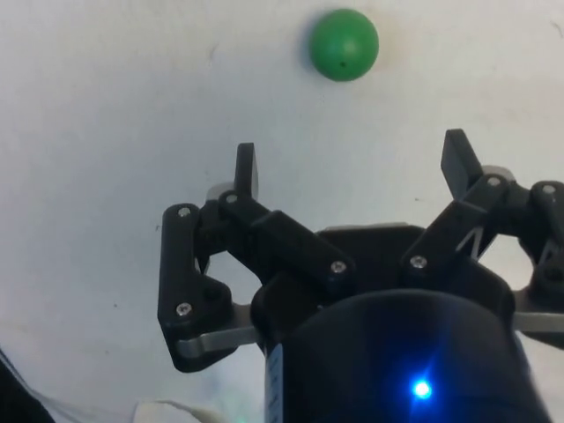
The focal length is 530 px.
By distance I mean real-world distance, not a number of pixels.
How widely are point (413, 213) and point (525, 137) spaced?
0.346 ft

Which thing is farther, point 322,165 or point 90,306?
point 90,306

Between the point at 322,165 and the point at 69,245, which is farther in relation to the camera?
the point at 69,245

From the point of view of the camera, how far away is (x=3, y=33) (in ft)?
1.200

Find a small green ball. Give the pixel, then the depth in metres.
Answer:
[344, 44], 0.326 metres

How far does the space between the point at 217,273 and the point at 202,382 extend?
0.195m

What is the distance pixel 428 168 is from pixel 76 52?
0.906 feet

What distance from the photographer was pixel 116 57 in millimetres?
375

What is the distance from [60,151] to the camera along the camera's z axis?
1.408 ft

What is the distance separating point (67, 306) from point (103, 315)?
0.037 meters

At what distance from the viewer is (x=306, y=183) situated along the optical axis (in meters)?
0.445

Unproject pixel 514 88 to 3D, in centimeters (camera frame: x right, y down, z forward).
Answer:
(16.3, -9.4, 38.2)

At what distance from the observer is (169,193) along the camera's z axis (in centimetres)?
45.6

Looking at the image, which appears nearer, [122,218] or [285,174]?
[285,174]

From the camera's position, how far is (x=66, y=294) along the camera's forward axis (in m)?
0.548

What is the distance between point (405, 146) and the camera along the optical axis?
41.7cm

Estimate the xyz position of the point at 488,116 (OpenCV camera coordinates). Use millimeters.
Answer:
(151, -77, 398)

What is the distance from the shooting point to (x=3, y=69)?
38.3cm
